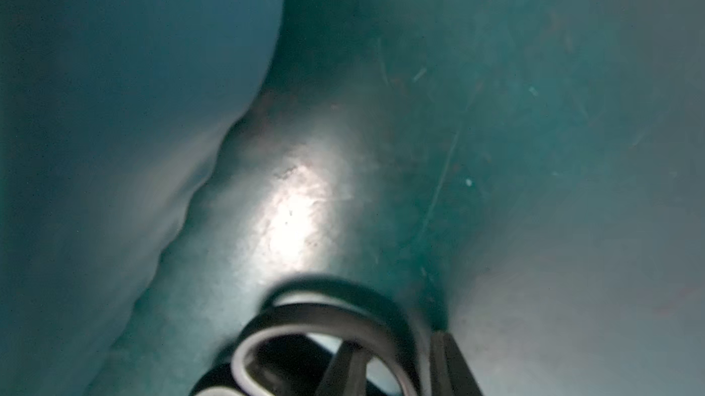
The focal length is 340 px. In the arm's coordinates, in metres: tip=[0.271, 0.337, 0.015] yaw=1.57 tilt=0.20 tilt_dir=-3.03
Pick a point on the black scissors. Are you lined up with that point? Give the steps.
Black scissors: pixel (314, 318)
Spot straight below the gripper: (381, 361)
Gap right in the picture ≈ -0.018 m
Gap up in the picture ≈ 0.014 m
Picture right, in the arm's axes = (cos(yaw), sin(yaw)) = (cos(1.57), sin(1.57)) = (0.001, 1.000)
Picture up, in the arm's axes = (-sin(yaw), cos(yaw)) = (-1.000, 0.001)
Move = gap right × picture right + gap up × picture up = -0.018 × (0.001, 1.000) + 0.014 × (-1.000, 0.001) = (-0.014, -0.018) m
Target = tip + move = (0.271, 0.337) + (-0.014, -0.018) = (0.257, 0.319) m
Distance to move = √((-0.014)² + (-0.018)²) = 0.023 m
Lined up (within 0.02 m)? 0.023 ≥ 0.02, so no
